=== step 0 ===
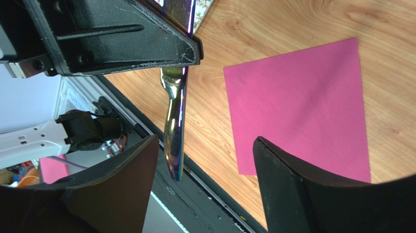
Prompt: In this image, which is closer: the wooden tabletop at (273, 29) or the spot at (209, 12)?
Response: The wooden tabletop at (273, 29).

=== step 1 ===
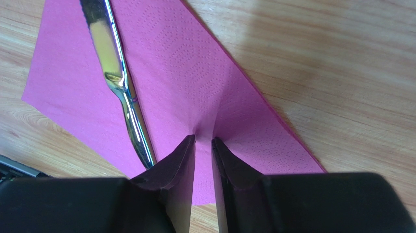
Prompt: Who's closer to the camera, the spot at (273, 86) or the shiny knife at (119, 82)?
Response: The spot at (273, 86).

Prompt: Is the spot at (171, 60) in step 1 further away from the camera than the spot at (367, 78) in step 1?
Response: Yes.

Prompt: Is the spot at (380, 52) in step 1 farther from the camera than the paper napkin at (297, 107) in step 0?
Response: No.

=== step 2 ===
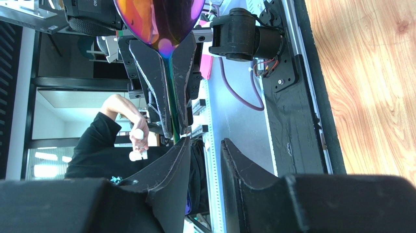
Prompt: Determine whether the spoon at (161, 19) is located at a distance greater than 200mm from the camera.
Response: No.

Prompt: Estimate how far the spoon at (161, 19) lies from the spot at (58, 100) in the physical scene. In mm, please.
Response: Around 4669mm.

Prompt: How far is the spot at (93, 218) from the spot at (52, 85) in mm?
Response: Around 4602mm.

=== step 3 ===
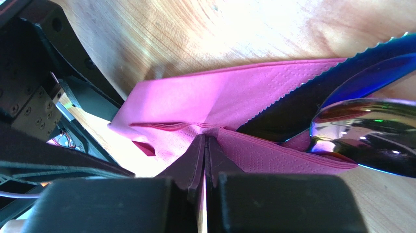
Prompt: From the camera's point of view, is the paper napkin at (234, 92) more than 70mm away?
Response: Yes.

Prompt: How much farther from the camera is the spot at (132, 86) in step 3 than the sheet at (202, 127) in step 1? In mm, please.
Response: 38mm.

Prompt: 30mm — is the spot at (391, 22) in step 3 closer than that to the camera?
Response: No.

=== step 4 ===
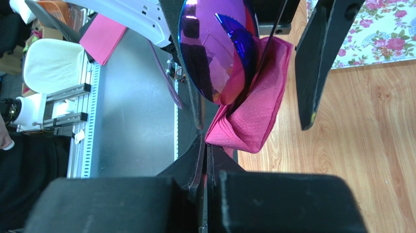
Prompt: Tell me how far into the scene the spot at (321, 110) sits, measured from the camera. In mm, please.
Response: Around 404mm.

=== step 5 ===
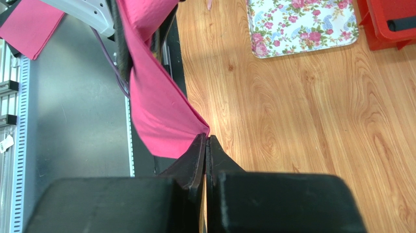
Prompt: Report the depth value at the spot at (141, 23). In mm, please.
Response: Around 111mm.

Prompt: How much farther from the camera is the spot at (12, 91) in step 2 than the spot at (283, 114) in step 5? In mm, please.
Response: 3035mm.

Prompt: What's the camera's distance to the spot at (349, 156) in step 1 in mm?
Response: Around 119mm.

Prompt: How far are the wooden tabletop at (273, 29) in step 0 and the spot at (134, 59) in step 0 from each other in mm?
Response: Around 268mm.

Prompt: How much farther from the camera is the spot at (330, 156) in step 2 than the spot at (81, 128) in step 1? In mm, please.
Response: 138mm.

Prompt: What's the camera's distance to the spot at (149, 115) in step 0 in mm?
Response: Around 503mm.

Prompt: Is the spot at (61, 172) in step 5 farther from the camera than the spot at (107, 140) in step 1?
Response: Yes.

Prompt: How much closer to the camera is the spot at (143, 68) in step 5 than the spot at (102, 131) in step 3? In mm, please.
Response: 198mm.

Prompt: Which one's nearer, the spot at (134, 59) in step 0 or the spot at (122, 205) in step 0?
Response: The spot at (122, 205) in step 0.

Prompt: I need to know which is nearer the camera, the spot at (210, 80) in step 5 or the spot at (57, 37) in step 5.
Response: The spot at (210, 80) in step 5.

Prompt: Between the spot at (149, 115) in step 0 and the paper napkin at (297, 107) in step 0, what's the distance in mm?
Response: Around 330mm.

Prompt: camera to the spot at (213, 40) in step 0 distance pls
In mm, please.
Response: Around 386mm.

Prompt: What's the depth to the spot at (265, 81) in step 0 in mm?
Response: Around 346mm.

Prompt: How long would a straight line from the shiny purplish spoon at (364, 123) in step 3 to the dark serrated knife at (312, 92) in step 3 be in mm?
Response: Around 21mm.

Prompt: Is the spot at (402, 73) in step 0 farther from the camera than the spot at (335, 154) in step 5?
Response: No.

